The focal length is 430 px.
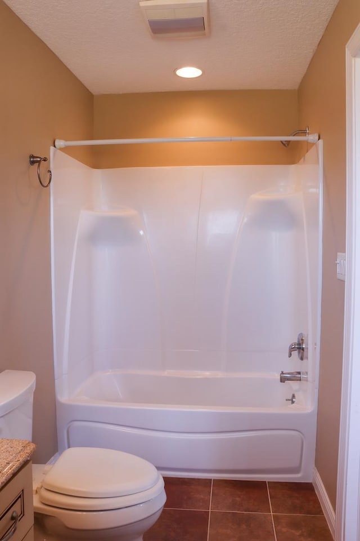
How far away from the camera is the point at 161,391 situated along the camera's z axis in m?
3.15

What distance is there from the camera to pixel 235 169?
309 centimetres

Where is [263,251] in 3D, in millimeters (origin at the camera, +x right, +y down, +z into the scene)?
(612, -142, 3123)

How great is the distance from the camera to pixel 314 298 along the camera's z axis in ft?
8.10

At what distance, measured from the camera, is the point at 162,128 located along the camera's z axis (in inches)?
125

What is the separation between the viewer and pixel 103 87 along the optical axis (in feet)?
10.1

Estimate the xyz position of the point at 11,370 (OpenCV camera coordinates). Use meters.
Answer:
(-0.78, 0.46, 1.99)

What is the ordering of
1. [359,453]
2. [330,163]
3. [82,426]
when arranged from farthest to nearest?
1. [82,426]
2. [330,163]
3. [359,453]

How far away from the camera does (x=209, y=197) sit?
3121mm

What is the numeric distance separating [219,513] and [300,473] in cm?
57

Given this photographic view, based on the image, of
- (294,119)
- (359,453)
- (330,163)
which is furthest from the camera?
(294,119)

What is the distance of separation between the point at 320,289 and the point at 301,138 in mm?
857

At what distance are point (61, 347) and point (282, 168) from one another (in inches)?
76.4

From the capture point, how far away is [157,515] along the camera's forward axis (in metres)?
1.67

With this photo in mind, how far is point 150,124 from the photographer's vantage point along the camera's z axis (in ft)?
10.4

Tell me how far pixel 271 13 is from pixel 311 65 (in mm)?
609

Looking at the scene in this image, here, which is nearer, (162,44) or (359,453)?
(359,453)

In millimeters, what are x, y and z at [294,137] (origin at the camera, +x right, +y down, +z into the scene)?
(668, -773, 2490)

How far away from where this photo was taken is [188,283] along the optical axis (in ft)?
10.4

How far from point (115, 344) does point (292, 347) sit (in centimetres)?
134

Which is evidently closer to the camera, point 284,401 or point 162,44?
point 162,44

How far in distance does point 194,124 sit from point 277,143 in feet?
2.05

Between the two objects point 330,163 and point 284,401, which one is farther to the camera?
point 284,401
